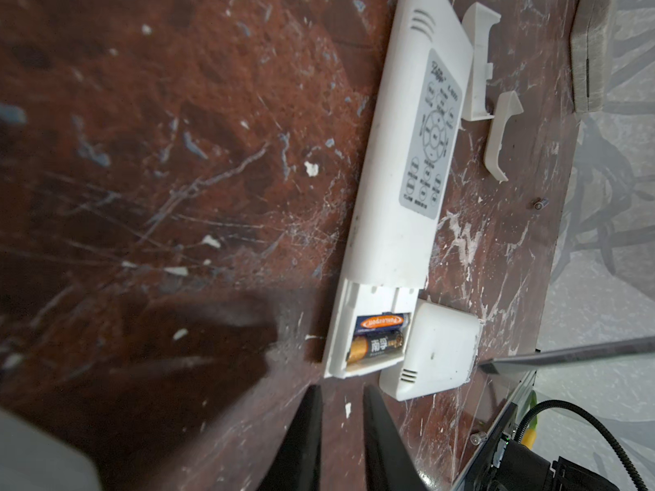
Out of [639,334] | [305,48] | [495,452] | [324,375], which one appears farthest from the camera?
[639,334]

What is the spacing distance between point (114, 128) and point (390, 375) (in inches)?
5.92

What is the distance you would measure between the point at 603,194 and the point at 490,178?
1.625 feet

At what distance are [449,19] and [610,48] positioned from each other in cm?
43.6

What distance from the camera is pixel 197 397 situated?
87 millimetres

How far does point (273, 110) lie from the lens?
3.45 inches

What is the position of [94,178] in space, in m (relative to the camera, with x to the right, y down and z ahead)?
(-0.051, -0.014, 0.063)

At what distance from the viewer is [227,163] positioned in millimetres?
81

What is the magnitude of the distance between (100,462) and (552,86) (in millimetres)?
461

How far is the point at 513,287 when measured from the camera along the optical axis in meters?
0.335

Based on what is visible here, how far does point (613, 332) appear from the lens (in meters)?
0.505

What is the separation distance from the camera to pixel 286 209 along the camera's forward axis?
9.7 cm

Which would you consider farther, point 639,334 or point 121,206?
point 639,334

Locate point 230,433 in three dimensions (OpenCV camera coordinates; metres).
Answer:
(-0.033, 0.060, 0.097)

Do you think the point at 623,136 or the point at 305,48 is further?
the point at 623,136

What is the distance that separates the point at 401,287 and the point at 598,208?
2.094 ft

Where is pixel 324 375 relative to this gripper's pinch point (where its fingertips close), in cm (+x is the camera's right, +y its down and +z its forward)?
(-0.6, -0.1, 2.0)

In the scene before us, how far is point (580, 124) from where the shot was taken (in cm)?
52.5

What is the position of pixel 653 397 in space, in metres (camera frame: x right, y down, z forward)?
(0.599, 0.261, 0.468)

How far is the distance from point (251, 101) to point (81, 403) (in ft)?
0.275

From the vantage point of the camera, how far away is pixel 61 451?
0.067 meters

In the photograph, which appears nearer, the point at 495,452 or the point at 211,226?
the point at 211,226

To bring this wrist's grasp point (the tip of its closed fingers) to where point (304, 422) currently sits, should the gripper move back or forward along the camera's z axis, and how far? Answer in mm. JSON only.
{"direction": "back", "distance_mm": 19}

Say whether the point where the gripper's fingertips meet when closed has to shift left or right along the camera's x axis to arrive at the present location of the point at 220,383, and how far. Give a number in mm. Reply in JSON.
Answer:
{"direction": "left", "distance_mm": 39}

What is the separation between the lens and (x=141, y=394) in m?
0.077

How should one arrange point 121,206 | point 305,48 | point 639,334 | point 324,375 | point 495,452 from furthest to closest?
1. point 639,334
2. point 495,452
3. point 324,375
4. point 305,48
5. point 121,206

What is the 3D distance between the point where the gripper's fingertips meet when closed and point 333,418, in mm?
49
